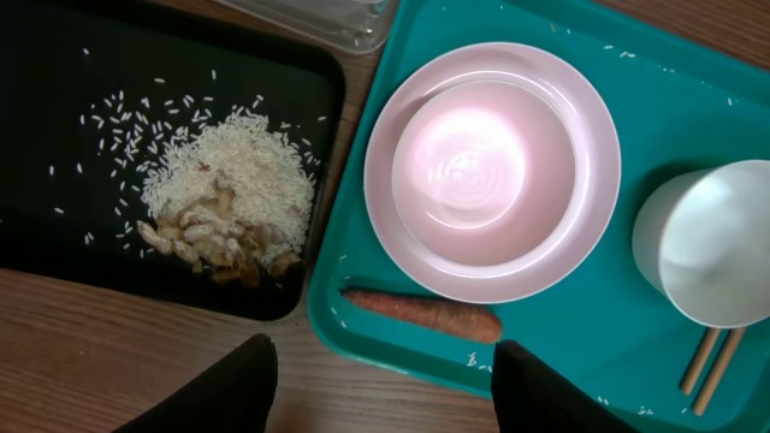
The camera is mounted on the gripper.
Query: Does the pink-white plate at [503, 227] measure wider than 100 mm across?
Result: yes
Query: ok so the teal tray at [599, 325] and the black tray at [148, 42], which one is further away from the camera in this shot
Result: teal tray
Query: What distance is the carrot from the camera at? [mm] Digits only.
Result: 292
